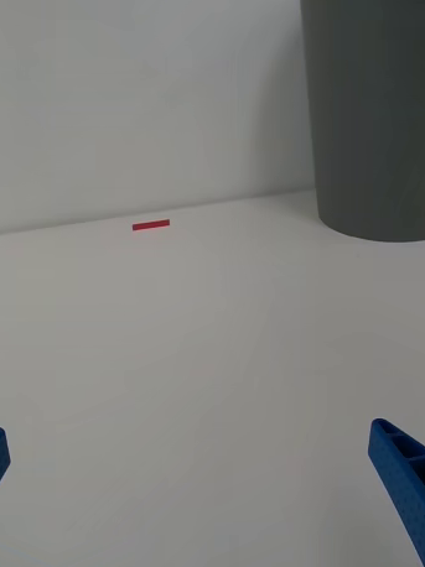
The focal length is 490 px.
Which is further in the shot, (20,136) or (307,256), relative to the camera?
(20,136)

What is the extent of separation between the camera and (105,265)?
51.8cm

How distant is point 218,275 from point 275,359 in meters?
0.139

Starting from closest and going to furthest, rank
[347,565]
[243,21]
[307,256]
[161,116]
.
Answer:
[347,565]
[307,256]
[243,21]
[161,116]

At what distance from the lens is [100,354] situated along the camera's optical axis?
38.3 cm

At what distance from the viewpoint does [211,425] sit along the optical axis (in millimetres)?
307

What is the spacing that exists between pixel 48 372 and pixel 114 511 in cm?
14.6

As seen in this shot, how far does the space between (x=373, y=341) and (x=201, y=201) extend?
0.333 metres

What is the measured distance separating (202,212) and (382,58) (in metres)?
0.273

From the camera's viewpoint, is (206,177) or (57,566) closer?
(57,566)

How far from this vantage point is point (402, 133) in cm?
43.7

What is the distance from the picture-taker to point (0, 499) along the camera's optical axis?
10.60 inches

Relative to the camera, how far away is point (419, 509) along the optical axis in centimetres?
11.6

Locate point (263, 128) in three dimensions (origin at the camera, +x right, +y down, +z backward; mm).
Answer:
(61, -187, -596)

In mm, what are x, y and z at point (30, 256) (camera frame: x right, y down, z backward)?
(-211, -31, -555)

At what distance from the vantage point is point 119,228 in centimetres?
59.8

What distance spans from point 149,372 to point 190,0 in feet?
1.306

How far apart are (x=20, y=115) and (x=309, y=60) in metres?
0.324

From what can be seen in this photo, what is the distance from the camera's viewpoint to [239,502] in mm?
256

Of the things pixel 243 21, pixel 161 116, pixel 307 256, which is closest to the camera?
pixel 307 256

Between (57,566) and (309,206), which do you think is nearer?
(57,566)

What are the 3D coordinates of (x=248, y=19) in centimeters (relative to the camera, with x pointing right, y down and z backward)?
(3.8, -28.5, -53.4)

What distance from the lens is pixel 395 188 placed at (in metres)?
0.467
